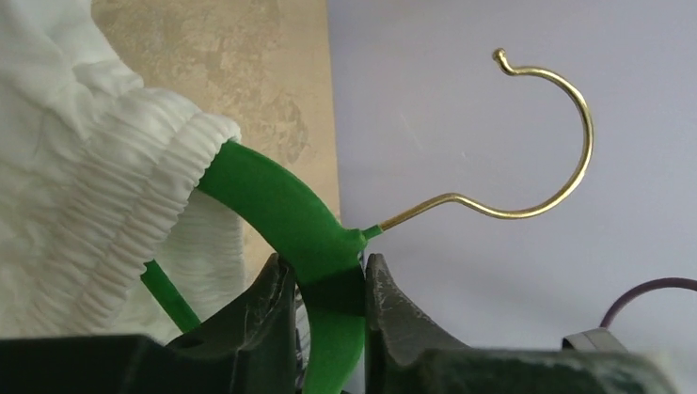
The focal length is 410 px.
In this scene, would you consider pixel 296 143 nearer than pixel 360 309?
No

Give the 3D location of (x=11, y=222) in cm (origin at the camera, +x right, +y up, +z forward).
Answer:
(-11.6, -0.9, 14.0)

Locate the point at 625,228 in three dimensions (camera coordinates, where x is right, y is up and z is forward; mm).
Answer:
(349, -39, 500)

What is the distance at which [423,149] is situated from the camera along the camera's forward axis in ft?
1.930

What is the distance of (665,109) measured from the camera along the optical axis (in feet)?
1.467

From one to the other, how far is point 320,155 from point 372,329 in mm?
478

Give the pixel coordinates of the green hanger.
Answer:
[271, 200]

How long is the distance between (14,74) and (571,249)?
588 mm

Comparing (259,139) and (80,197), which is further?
(259,139)

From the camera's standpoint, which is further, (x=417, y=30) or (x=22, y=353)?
(x=417, y=30)

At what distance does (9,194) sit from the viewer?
0.138 metres

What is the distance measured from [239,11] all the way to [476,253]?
44.9cm

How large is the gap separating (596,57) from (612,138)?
98 mm

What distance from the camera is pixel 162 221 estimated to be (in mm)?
131

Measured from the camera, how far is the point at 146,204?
0.130m

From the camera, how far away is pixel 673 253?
18.97 inches

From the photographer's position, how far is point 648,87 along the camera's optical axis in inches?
17.65

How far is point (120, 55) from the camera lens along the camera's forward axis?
0.293 meters
